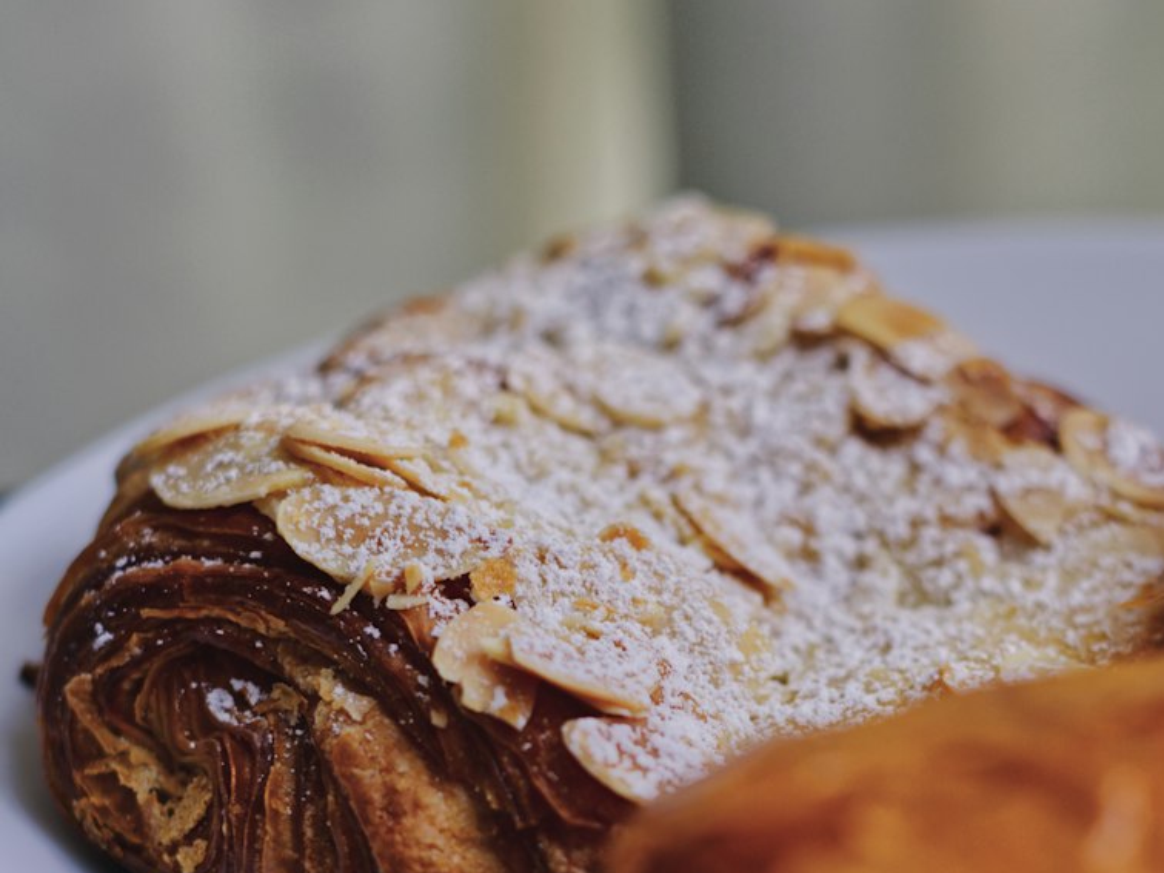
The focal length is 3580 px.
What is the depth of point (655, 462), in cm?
35.6
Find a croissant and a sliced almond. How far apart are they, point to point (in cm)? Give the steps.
Croissant: at (565, 576), depth ~ 33.0 cm
Sliced almond: at (374, 535), depth ~ 32.6 cm
Difference in the image plane ~ 1.8 cm
Depth difference = 33.0 - 32.6 = 0.4 cm
Distance = sqrt(difference in the image plane**2 + depth difference**2) = sqrt(1.8**2 + 0.4**2) = 1.8 cm
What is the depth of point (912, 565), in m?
0.352
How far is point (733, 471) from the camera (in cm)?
35.8
